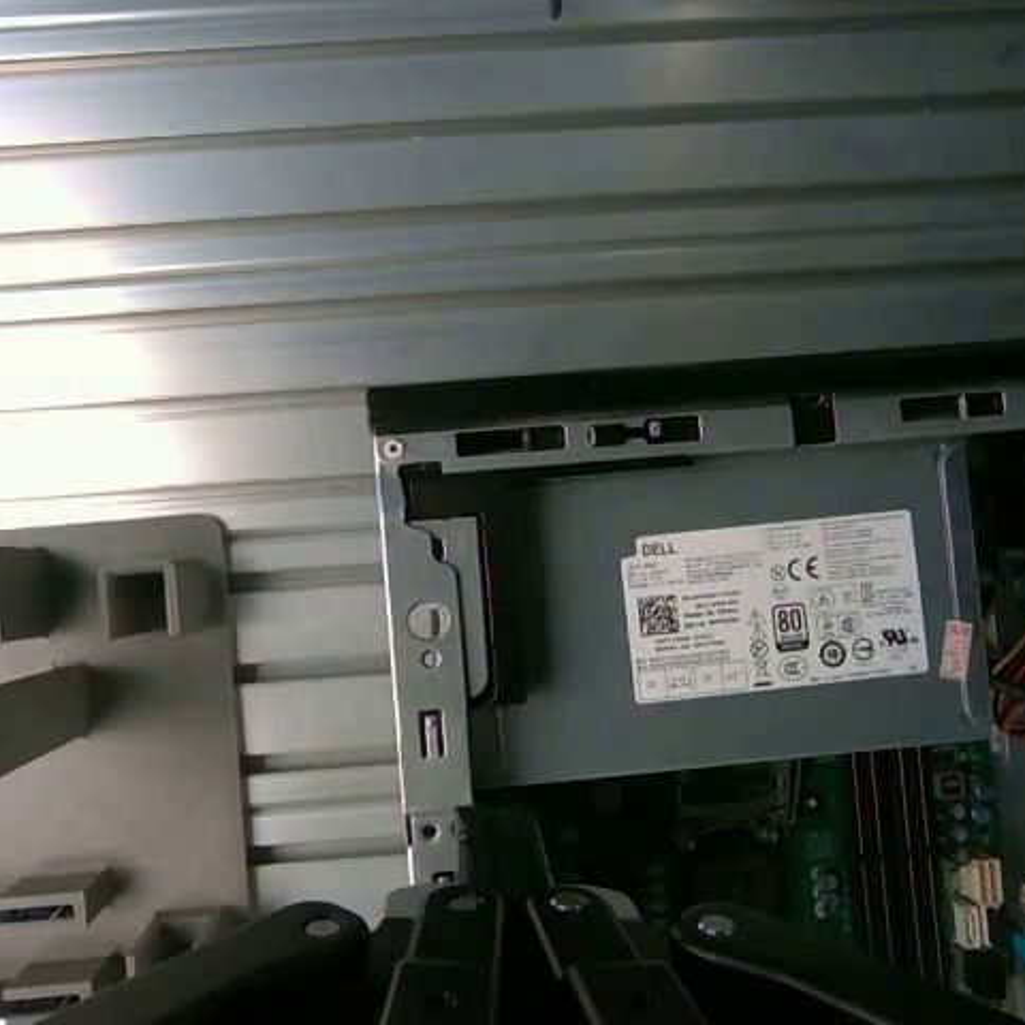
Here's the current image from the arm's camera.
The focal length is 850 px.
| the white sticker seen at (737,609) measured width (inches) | 1.6 |
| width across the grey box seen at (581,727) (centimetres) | 7.8 |
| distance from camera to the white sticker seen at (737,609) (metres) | 0.217 |
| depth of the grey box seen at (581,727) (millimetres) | 215 |
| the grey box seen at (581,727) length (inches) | 4.8 |
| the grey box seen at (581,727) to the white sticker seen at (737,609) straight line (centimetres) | 5.0 |
